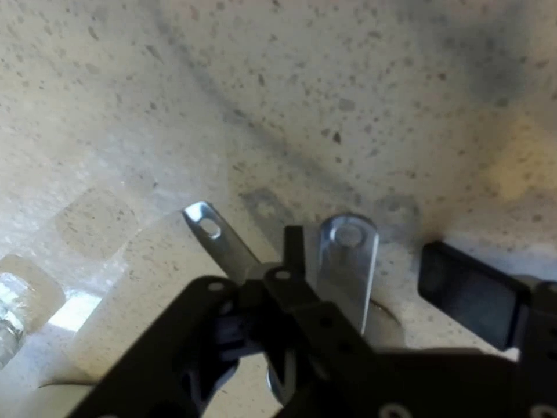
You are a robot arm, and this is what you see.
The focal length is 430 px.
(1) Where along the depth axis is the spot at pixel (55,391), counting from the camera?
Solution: 0.388 meters
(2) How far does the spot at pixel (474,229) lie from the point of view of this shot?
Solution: 0.144 meters
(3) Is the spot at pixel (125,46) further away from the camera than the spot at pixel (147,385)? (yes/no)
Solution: yes
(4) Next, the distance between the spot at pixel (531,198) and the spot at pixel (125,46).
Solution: 0.145 meters
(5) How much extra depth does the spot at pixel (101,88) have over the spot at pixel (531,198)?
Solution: 0.037 meters
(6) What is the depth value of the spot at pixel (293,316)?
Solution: 0.098 meters
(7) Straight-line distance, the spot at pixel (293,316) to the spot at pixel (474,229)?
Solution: 0.080 meters
